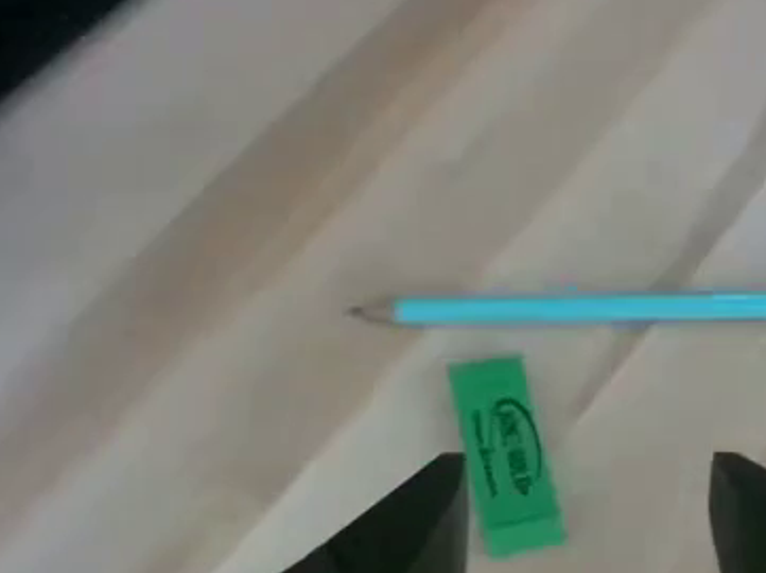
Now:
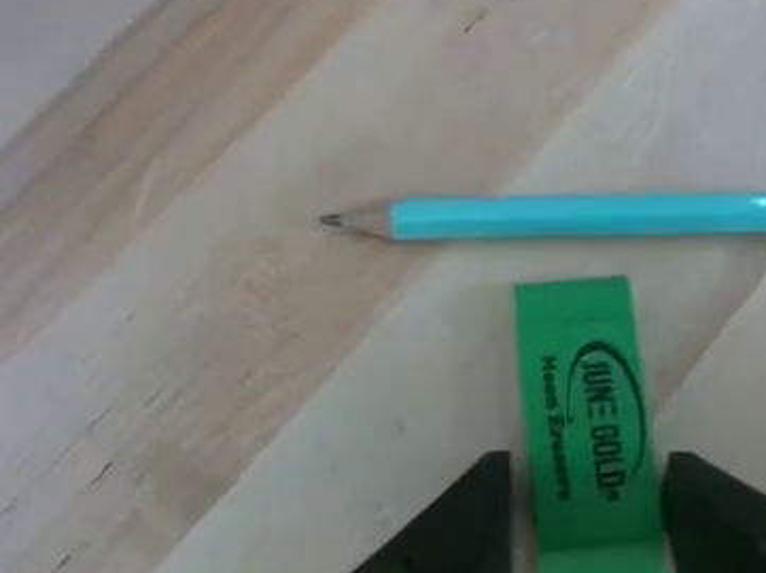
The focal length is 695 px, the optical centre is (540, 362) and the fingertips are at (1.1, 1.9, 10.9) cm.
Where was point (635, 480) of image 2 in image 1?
[538, 482]
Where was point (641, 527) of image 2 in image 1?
[550, 507]
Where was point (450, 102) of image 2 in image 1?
[433, 231]
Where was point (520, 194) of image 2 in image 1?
[480, 295]
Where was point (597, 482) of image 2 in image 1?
[513, 485]
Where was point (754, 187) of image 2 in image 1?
[630, 290]
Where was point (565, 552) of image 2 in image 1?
[496, 528]
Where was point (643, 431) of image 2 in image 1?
[540, 453]
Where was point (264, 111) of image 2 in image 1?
[311, 236]
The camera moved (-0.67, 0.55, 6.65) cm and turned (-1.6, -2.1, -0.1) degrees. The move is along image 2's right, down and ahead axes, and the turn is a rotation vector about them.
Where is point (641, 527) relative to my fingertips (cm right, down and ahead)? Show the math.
Match in image 1: (550, 507)
Lens distortion: small
Corrected for the turn = (550, 507) rotated by (1.6, 2.1, 0.1) degrees = (575, 487)
Shift in x = 575 - 641 = -66 px
Pixels from centre = 575 - 540 = 35 px
Depth = (focal length * move right - pixels from centre * move ahead) / shift = (695 * (-0.67) - 35 * 6.65) / (-66) = (-465.65 - 232.75) / (-66) = -698.4 / (-66) = 10.6 cm
Right of the camera = (x - centre x) * depth / focal length = (641 - 540) * 10.6 / 695 = 1.5 cm
Down from the camera = (y - centre y) * depth / focal length = (527 - 362) * 10.6 / 695 = 2.5 cm
Offset = (right, down, depth) - fingertips = (1.5, 2.5, 10.6) - (1.1, 1.9, 10.9) = (0.4, 0.6, -0.3) cm
Is that point where the fingertips would close? yes
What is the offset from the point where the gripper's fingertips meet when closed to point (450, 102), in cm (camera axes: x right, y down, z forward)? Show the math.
Match in image 1: (433, 231)
Lens distortion: small
Corrected for the turn = (433, 231) rotated by (1.6, 2.1, 0.1) degrees = (459, 211)
Shift in y = 211 - 102 = 109 px
Pixels from centre = 211 - 362 = -151 px
Depth = (focal length * move down - pixels from centre * move ahead) / shift = (695 * 0.55 - (-151) * 6.65) / 109 = (382.25 - (-1004.15)) / 109 = 1386.4 / 109 = 12.7 cm
Right of the camera = (x - centre x) * depth / focal length = (450 - 540) * 12.7 / 695 = -1.6 cm
Down from the camera = (y - centre y) * depth / focal length = (102 - 362) * 12.7 / 695 = -4.8 cm
Offset = (right, down, depth) - fingertips = (-1.6, -4.8, 12.7) - (1.1, 1.9, 10.9) = (-2.7, -6.7, 1.8) cm
Is that point where the fingertips would close? no
